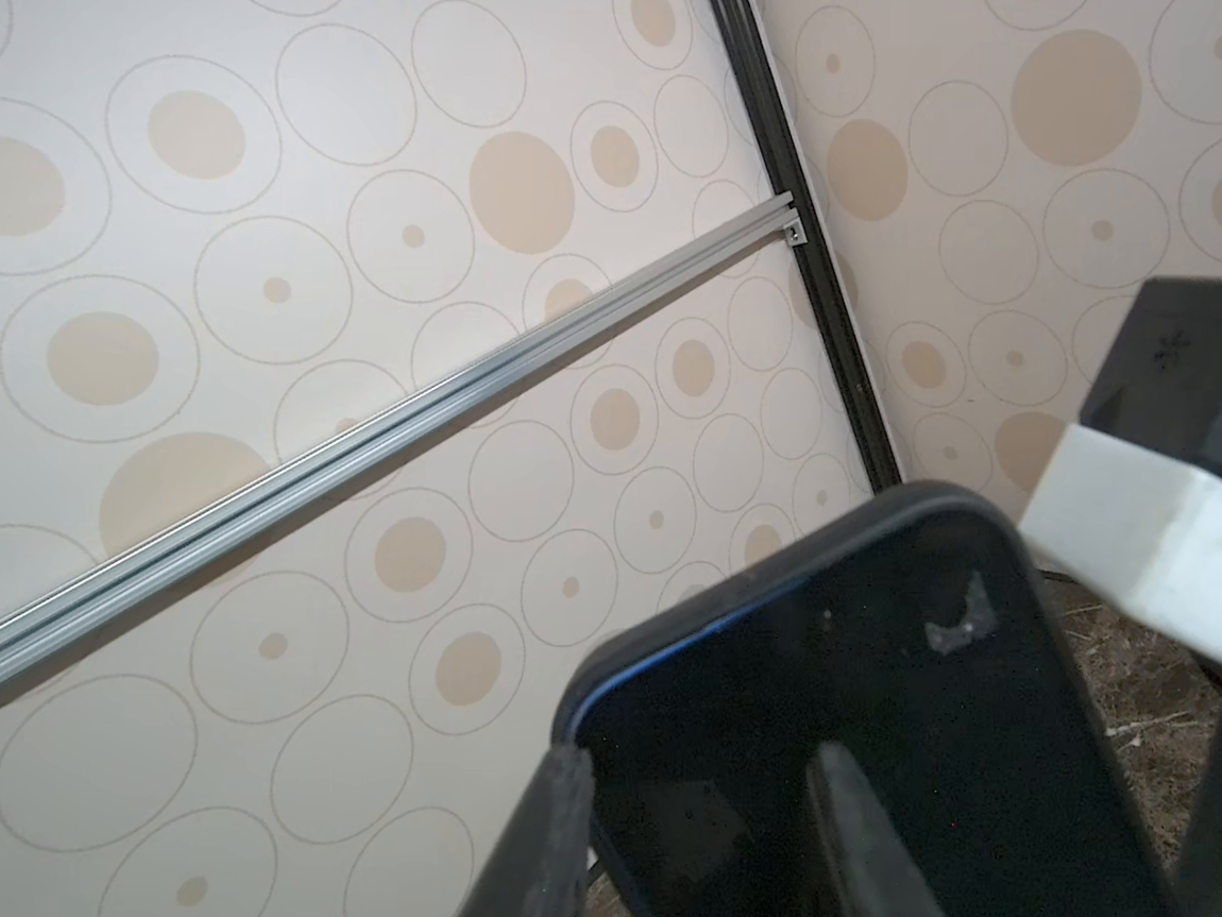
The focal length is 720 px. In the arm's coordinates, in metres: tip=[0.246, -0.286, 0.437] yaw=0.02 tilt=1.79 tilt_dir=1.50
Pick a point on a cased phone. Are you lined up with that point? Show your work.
Cased phone: at (898, 677)
Spot straight below the gripper: (718, 858)
Gap right in the image ≈ 0.031 m
Gap up in the image ≈ 0.008 m
Image right, in the arm's axes = (cos(yaw), sin(yaw)) = (cos(0.02), sin(0.02)) = (1.000, 0.020)
Image up, in the arm's axes = (-sin(yaw), cos(yaw)) = (-0.020, 1.000)
Move = gap right × image right + gap up × image up = 0.031 × (1.000, 0.020) + 0.008 × (-0.020, 1.000) = (0.031, 0.009) m
New position = tip + move = (0.246, -0.286) + (0.031, 0.009) = (0.277, -0.277) m
Distance to move = √(0.031² + 0.009²) = 0.032 m
Lined up (within 0.02 m)? 0.032 ≥ 0.02, so no
